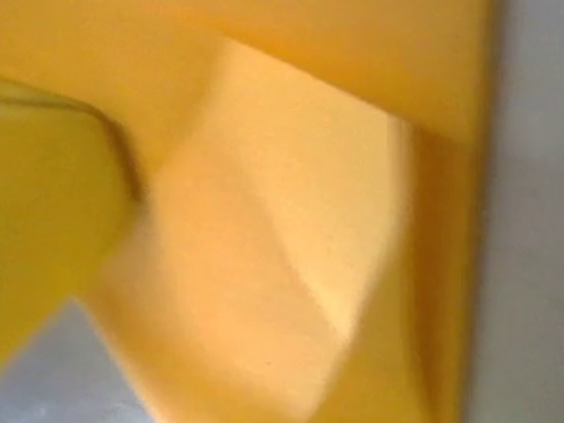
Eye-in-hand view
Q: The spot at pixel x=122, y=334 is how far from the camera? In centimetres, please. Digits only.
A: 10.1
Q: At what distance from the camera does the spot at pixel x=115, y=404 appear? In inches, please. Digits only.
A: 4.4
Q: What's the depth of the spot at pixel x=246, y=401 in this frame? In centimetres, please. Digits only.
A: 9.0
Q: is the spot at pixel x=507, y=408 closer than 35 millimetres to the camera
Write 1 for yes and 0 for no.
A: 0
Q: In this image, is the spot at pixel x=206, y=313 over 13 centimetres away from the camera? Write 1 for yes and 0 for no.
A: 0
